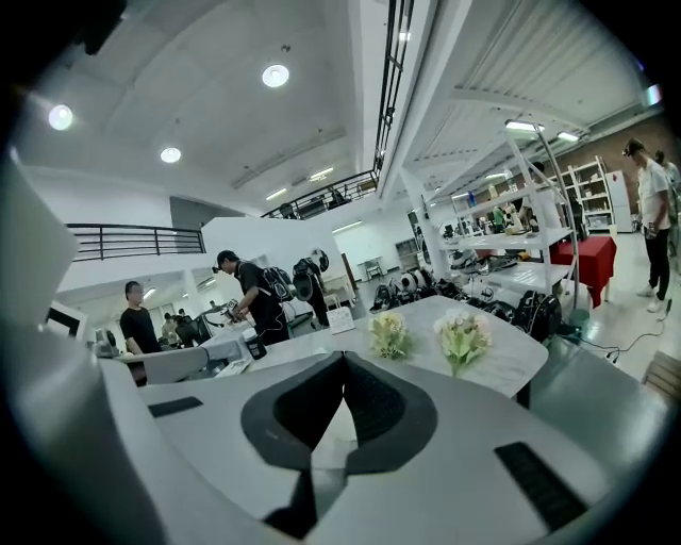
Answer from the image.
depth reading for the surface at (276,260) (metres)	3.77
farther target (the surface at (466,266), the surface at (205,198))	surface at (205,198)
camera-to-surface at (437,149) distance (metres)	2.53
depth reading for the surface at (261,359) (metres)	0.72
